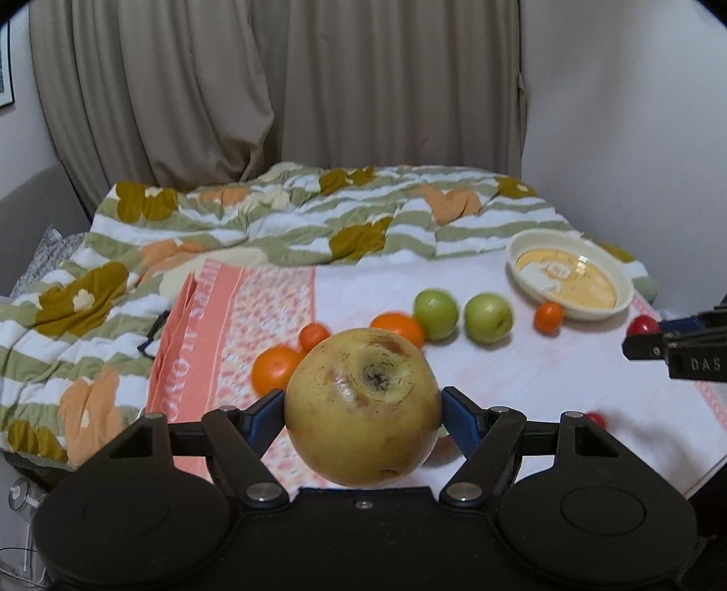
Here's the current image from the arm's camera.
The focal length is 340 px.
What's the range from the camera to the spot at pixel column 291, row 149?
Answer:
Its depth is about 132.7cm.
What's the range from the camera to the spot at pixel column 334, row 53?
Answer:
Its depth is about 107.3cm.
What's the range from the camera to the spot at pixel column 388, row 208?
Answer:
Its depth is about 98.1cm.
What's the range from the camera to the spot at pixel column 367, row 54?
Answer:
Its depth is about 109.6cm.
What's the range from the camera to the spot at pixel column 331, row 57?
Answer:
Its depth is about 108.6cm.
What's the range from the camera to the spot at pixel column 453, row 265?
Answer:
Its depth is about 46.7cm.
